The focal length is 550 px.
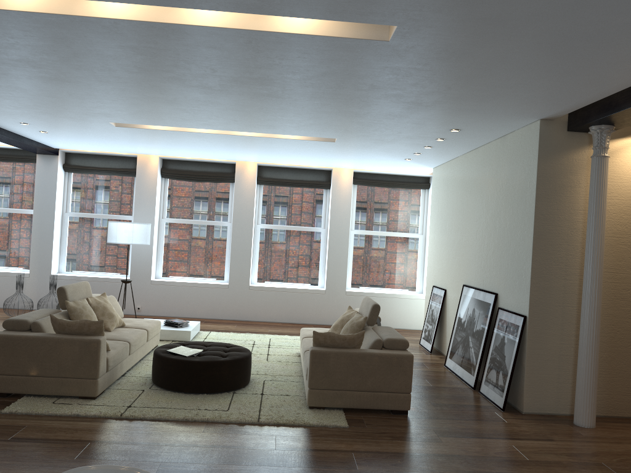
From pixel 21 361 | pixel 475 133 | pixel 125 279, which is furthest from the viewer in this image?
pixel 125 279

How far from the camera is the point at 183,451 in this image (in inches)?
160

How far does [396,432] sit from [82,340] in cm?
298

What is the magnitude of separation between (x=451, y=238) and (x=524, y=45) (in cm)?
486

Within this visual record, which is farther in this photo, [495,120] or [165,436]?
[495,120]

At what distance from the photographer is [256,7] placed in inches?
128

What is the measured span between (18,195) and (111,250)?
2.06 meters

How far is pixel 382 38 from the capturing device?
12.0ft

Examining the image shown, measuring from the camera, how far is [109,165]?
34.4 ft

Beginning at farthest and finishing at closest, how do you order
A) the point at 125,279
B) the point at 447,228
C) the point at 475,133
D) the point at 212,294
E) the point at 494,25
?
the point at 212,294, the point at 125,279, the point at 447,228, the point at 475,133, the point at 494,25

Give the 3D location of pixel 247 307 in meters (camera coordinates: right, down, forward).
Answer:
(-1.29, 1.35, 10.36)

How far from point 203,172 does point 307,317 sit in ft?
11.3

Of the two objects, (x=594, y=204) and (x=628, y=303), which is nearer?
(x=594, y=204)

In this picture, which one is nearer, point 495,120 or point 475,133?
point 495,120

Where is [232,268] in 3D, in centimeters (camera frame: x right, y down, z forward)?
(-157, 61, 1034)

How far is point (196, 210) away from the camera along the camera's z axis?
10668 mm

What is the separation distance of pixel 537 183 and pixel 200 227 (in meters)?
6.80

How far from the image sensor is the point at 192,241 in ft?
34.9

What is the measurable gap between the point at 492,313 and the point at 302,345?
89.5 inches

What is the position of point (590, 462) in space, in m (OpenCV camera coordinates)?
(2.18, 1.80, 4.34)

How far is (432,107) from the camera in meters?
5.35

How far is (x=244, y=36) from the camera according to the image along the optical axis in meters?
3.73

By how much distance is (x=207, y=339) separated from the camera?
829 cm
